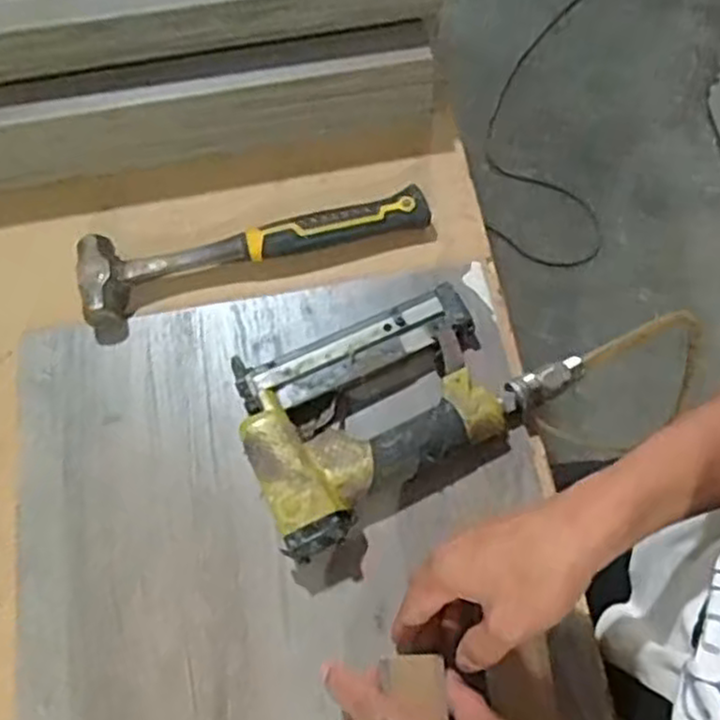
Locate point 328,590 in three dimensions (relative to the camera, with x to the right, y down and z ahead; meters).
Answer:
(-0.021, 0.156, 0.510)

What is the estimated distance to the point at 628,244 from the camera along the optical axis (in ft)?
5.554

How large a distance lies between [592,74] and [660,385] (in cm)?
94.5

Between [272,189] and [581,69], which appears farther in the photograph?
[581,69]

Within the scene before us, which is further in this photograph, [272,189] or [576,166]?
[576,166]

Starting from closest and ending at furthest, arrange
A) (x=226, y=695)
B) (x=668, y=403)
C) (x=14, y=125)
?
(x=226, y=695)
(x=14, y=125)
(x=668, y=403)

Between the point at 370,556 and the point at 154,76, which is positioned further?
the point at 154,76

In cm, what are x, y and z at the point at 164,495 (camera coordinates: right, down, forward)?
(-14.2, 9.8, 54.4)

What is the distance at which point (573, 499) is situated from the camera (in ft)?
1.272

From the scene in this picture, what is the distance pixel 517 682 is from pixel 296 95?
1.526ft

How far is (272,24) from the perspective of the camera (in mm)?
577

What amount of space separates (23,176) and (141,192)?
9.5 centimetres

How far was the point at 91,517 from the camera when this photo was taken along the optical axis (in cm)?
53.8

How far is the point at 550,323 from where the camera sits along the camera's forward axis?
5.178 ft

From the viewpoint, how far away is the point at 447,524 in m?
0.519

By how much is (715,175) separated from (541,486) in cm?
152.3

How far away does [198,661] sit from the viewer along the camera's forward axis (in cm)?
49.5

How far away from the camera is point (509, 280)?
1612 mm

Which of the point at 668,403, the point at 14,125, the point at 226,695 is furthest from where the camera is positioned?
the point at 668,403

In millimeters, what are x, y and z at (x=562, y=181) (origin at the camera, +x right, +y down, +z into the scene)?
(473, -418, 1759)

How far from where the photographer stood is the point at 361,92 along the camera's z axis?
0.619 meters

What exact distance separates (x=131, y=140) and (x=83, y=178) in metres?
0.059

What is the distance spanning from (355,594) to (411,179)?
0.347m
